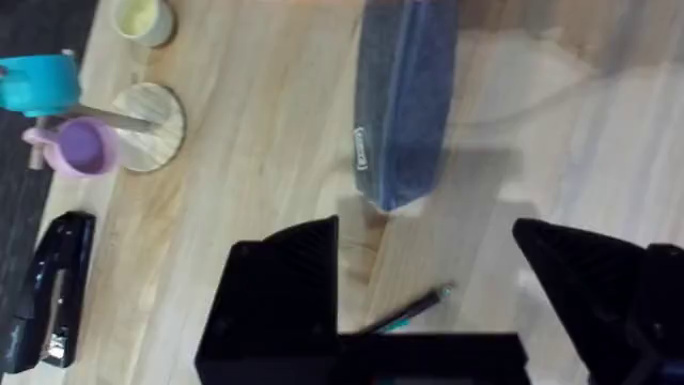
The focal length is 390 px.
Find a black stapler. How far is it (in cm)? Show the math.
Position in the image: (48, 283)
Edge pixels: (39, 361), (63, 214)
Span in pixels = √((63 - 39)² + (361 - 214)²) = 149 px
Actual span ≈ 17.0 cm
Depth = focal length · actual span / span in pixels = 390 · 17.0 / 149 = 44.5 cm
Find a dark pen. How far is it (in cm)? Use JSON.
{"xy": [412, 310], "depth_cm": 37.8}
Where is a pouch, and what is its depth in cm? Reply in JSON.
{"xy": [404, 102], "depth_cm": 29.9}
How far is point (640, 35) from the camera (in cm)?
34.2
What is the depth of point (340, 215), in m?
0.400
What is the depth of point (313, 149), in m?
0.407
